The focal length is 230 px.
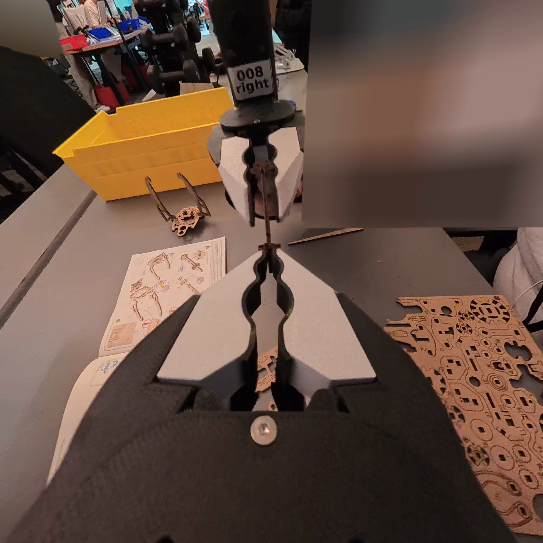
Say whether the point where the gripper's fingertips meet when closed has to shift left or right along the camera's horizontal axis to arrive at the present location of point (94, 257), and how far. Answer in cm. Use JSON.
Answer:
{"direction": "left", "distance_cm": 27.3}

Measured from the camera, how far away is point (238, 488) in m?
0.042

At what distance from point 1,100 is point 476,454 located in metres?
1.194

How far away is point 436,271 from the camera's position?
10.22 inches

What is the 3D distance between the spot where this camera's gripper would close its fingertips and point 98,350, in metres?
0.238

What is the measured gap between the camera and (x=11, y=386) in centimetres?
23.8

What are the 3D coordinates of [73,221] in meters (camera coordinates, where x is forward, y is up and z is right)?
(0.428, 0.094, -0.371)

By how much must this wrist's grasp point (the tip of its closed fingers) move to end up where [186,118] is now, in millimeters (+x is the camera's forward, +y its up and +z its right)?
(365, 334, -192)

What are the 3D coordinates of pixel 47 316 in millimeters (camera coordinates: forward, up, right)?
(292, -57, -287)

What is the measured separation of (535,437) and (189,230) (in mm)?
420

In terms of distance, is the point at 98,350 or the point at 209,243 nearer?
the point at 98,350

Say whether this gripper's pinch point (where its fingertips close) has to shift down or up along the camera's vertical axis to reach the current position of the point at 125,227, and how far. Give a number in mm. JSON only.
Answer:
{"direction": "up", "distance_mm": 62}

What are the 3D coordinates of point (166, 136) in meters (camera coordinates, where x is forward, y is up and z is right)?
(0.364, 0.216, -0.168)

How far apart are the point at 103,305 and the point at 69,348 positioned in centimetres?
5.6

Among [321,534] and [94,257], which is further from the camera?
[94,257]

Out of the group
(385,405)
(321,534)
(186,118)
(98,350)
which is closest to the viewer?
(321,534)

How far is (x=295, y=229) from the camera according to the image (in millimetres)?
335

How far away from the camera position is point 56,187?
0.529 m

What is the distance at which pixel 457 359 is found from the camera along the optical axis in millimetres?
199

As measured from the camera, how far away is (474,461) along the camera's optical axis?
159 mm

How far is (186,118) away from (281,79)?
0.693 metres

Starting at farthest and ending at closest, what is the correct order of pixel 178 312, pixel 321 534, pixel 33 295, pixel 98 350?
pixel 33 295
pixel 98 350
pixel 178 312
pixel 321 534

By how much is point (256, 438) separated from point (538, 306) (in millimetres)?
345

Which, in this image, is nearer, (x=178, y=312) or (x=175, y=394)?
(x=175, y=394)

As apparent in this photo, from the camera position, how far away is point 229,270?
0.303m

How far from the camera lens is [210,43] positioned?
4.856 ft

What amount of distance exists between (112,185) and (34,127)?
1.890ft
